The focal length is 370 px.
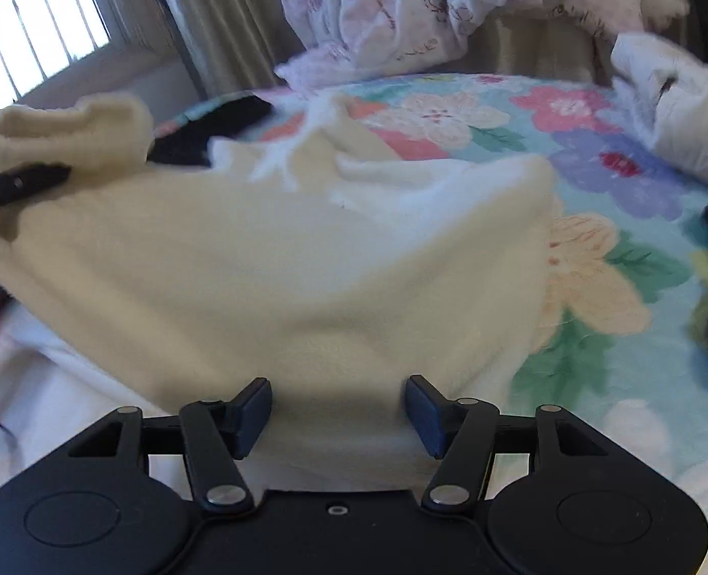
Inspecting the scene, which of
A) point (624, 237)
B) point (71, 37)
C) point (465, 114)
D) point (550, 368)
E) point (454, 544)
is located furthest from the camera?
point (71, 37)

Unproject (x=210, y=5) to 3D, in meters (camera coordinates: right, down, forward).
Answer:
(-0.445, -0.919, 0.898)

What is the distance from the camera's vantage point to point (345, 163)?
296 millimetres

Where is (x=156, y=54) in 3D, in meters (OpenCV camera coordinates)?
(-0.697, -0.853, 1.032)

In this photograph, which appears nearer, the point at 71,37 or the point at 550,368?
the point at 550,368

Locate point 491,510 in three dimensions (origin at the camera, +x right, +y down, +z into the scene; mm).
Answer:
(23, 36, 50)

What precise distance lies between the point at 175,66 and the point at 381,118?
113.6 centimetres

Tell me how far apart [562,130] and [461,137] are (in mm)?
120

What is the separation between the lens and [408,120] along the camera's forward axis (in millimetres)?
425

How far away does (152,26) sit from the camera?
38.16 inches

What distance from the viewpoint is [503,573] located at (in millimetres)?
38

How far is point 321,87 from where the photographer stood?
2.127ft

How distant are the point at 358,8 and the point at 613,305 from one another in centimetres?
67.6

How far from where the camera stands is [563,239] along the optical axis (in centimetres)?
23.7

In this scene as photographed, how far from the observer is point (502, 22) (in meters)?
0.61

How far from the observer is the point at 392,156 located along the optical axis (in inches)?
11.91

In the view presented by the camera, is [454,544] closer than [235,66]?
Yes

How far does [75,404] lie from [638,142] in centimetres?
59.1

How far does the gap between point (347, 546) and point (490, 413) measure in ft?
0.18

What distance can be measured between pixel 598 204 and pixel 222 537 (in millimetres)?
320

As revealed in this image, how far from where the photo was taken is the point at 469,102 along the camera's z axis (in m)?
0.43

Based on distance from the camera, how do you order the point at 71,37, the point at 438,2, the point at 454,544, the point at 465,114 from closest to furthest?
the point at 454,544 → the point at 465,114 → the point at 438,2 → the point at 71,37
